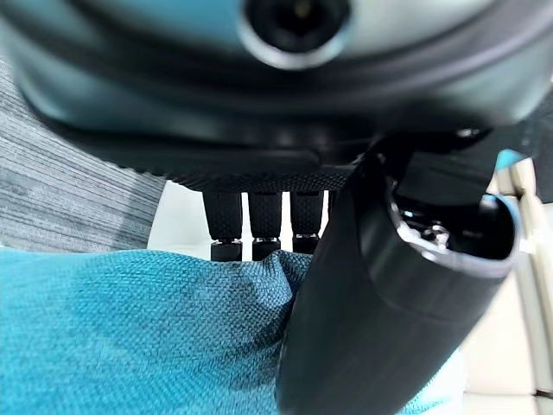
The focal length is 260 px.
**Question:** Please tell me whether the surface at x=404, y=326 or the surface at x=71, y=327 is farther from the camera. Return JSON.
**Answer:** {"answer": "surface at x=71, y=327"}

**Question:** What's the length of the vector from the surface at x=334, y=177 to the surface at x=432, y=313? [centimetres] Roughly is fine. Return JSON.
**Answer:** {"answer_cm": 5}

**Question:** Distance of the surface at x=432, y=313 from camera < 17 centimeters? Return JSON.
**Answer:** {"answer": true}

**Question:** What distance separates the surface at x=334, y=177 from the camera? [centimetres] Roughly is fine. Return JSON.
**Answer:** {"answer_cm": 9}

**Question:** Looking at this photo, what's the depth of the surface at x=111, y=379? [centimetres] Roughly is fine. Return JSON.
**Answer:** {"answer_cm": 9}

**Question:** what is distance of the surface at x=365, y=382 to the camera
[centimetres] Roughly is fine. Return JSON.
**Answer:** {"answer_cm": 8}

